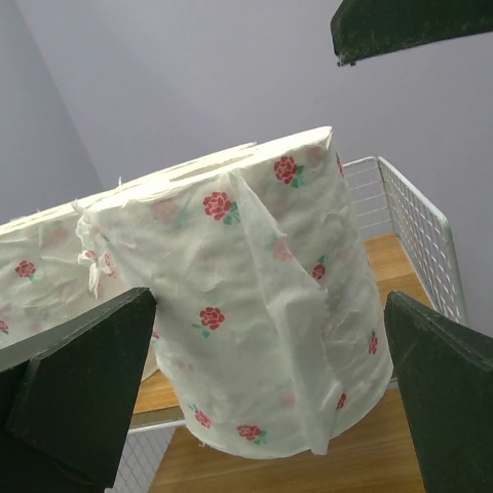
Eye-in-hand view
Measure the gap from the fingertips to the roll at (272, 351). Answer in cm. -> 1.8 cm.
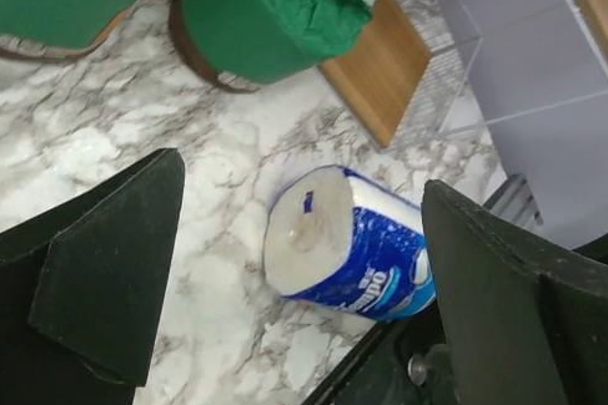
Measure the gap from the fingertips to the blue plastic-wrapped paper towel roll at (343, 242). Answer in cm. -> 20.5 cm.
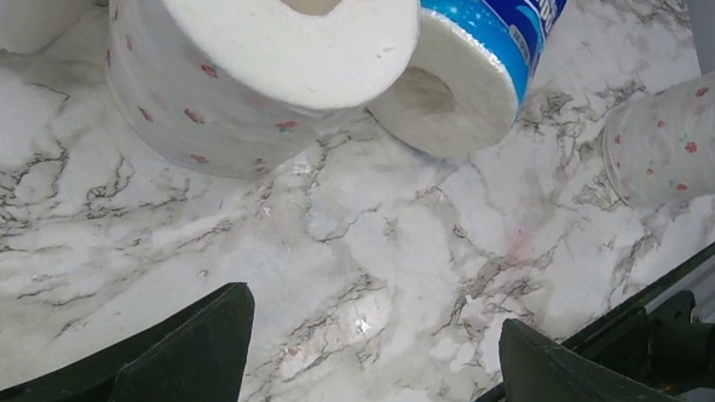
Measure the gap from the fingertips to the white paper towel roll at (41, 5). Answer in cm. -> 18.5 cm.
